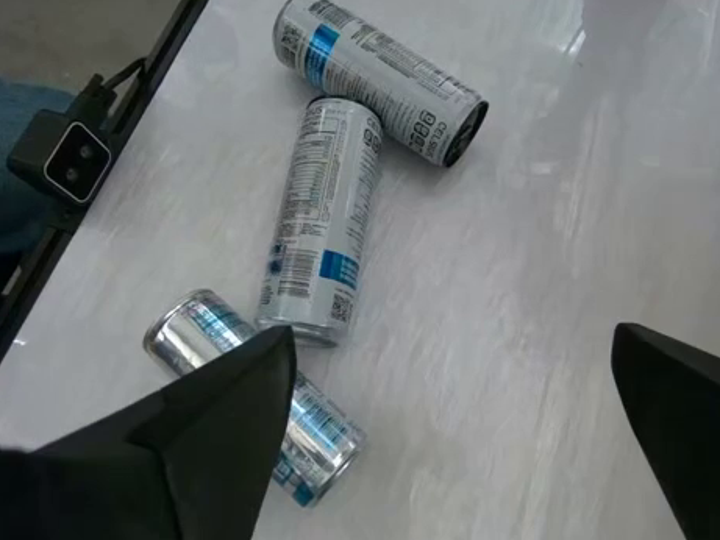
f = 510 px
camera-to-pixel [630, 158] distance: 14.7 inches.
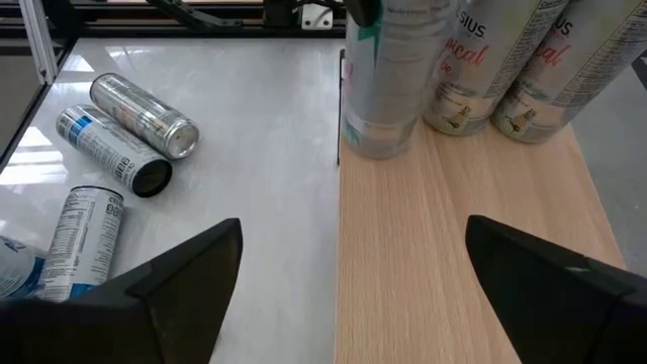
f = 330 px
camera-to-pixel [324, 277] distance: 14.5 inches.
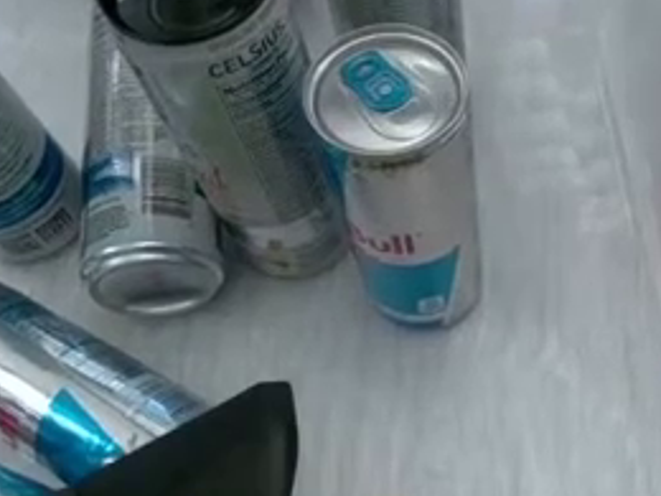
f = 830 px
camera-to-pixel [611, 347] distance: 13.5 inches.
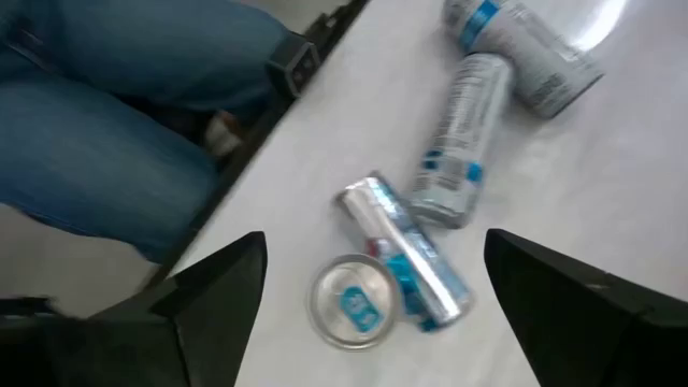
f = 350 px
camera-to-pixel [299, 104] distance: 14.8 inches.
